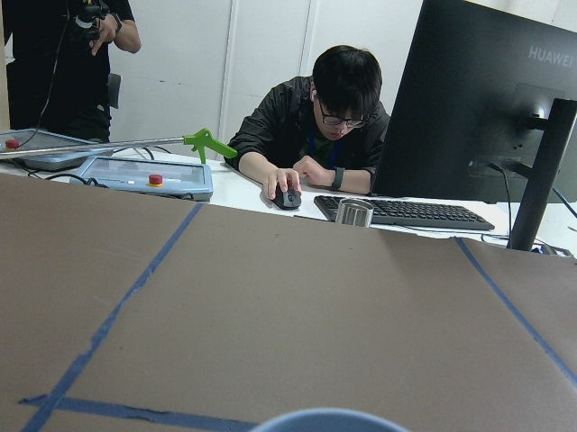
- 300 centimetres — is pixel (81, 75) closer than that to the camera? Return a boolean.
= true
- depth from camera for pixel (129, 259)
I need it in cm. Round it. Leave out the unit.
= 45
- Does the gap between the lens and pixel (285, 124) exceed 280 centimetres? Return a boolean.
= false
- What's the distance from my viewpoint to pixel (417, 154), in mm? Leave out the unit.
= 699
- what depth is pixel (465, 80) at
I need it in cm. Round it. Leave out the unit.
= 67
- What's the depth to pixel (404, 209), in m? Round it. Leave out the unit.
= 1.07
